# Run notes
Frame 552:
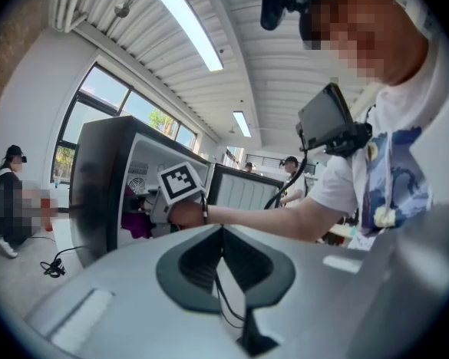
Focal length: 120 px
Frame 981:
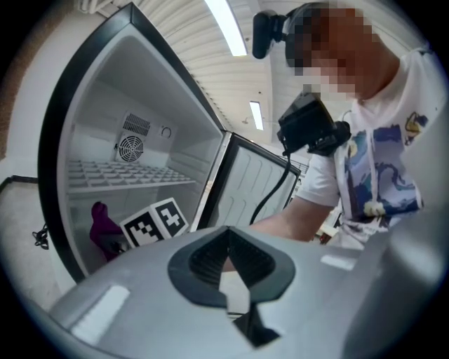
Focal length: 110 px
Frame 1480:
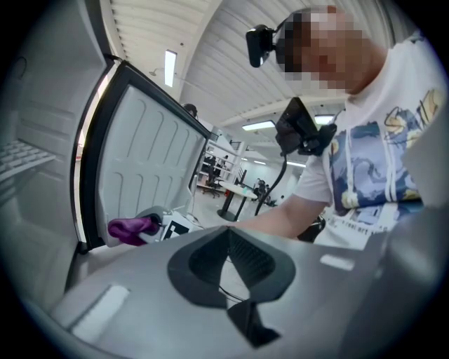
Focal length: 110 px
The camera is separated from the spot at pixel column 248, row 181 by 4.532m.
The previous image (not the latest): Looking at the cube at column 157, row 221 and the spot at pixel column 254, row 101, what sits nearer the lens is the cube at column 157, row 221.
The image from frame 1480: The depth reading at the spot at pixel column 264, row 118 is 2.615m.
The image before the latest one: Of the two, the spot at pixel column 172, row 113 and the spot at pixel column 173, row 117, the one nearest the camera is the spot at pixel column 172, row 113.
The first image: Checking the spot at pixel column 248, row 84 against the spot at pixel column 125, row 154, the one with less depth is the spot at pixel column 125, row 154.
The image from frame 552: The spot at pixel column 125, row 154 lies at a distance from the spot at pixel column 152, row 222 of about 0.112m.
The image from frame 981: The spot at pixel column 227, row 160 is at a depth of 0.353m.
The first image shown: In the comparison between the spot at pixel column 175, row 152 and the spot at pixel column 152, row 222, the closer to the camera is the spot at pixel column 152, row 222.
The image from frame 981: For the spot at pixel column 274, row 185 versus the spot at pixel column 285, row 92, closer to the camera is the spot at pixel column 274, row 185.
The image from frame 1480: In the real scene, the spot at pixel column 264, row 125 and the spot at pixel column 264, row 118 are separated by 0.376m, point to point.
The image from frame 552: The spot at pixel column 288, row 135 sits 2.978m from the camera.
